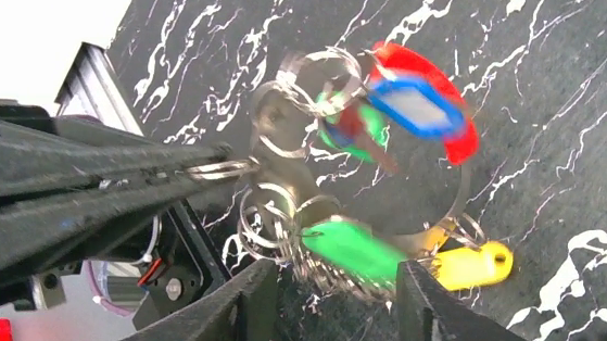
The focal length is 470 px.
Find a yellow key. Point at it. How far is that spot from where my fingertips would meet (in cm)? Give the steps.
Where the fingertips would meet: at (333, 269), depth ≈ 14.9 cm
Yellow key: at (467, 267), depth ≈ 25.3 cm
Forward = object depth − fingertip depth = 25.3 − 14.9 = 10.4 cm
Right of the fingertips ≈ 6.6 cm
Down from the fingertips ≈ 1.2 cm
Straight-line distance = √(forward² + right² + down²) = √(10.4² + 6.6² + 1.2²) = 12.4 cm
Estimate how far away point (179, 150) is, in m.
0.144
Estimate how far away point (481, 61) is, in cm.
28.8
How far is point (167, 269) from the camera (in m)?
0.439
